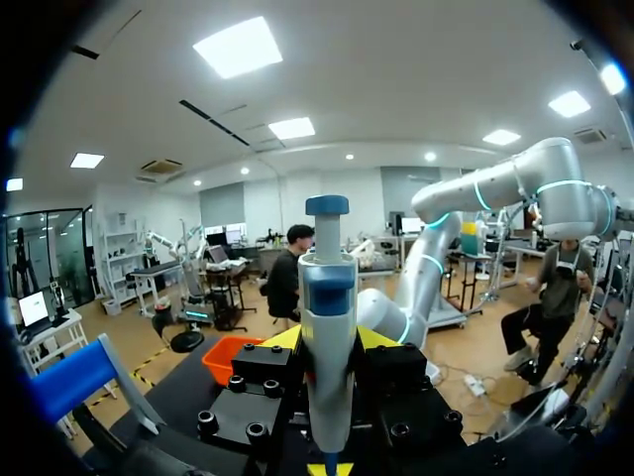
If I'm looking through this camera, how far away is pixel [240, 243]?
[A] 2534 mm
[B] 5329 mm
[B] 5329 mm
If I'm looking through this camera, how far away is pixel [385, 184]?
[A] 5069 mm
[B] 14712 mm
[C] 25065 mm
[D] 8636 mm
[A] 5069 mm
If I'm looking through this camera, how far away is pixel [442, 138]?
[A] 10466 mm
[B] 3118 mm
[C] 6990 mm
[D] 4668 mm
[B] 3118 mm
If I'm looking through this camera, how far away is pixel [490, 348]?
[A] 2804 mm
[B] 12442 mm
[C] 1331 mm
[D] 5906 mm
[C] 1331 mm
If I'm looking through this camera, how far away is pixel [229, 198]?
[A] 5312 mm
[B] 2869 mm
[A] 5312 mm
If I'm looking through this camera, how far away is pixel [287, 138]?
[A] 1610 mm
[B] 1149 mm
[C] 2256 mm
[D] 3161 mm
[D] 3161 mm
